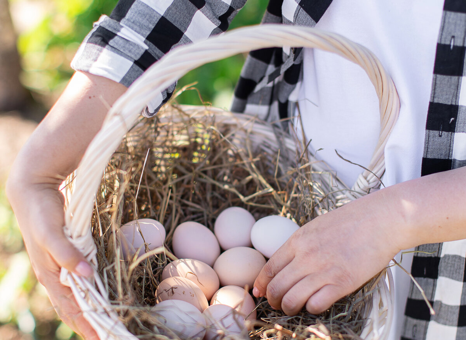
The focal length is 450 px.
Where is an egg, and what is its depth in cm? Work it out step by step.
Position in the image: (194, 274)
Endpoints: (167, 264), (219, 285)
Span in pixels = sqrt((219 - 167)^2 + (285 - 264)^2) = 56 px
Actual span: about 5.8 cm
Distance from the camera = focal length * actual span / span in pixels = 450 * 5.8 / 56 = 46.6 cm
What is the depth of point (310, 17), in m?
0.45
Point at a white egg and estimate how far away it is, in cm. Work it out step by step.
Position in the image: (179, 319)
Endpoints: (153, 307), (205, 330)
Span in pixels = sqrt((205 - 153)^2 + (330 - 307)^2) = 57 px
Actual span: about 5.0 cm
Distance from the camera = focal length * actual span / span in pixels = 450 * 5.0 / 57 = 39.5 cm
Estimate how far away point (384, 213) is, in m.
0.37
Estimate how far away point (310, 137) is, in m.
0.55
